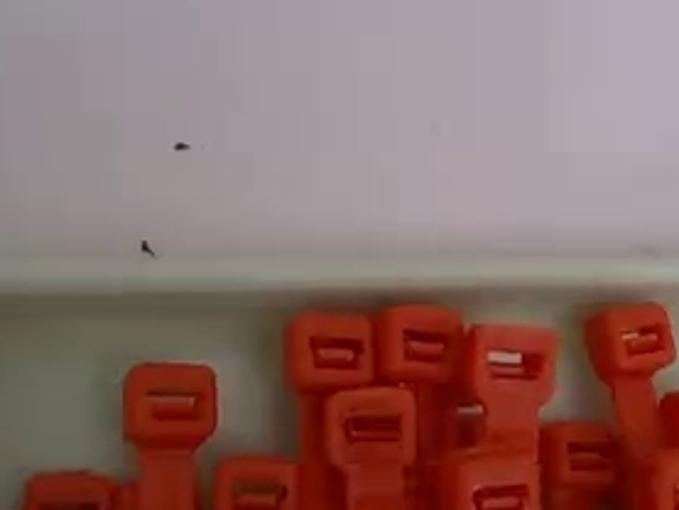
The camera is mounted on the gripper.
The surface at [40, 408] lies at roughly four inches from the camera.
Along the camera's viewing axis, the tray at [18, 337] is four inches out.
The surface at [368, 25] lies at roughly five inches from the camera.
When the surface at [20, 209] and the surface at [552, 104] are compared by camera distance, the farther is the surface at [552, 104].
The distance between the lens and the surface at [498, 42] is five inches.
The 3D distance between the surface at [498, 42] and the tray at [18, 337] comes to three inches.
